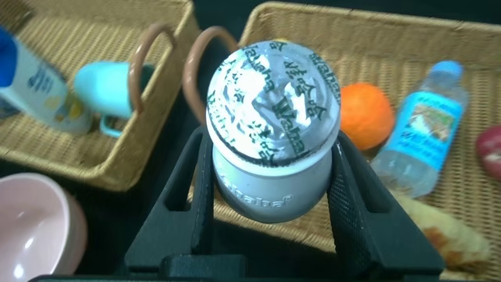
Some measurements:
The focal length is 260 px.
Width-wise, the foil-lidded bottle at x=274, y=100 comes in at four centimetres.
Along its longest axis, the foil-lidded bottle at x=274, y=100 measures six centimetres.
Out of the bread at x=462, y=246 and the orange at x=368, y=114, closest to the camera is the bread.
The scene depth at the foil-lidded bottle at x=274, y=100 is seven centimetres.
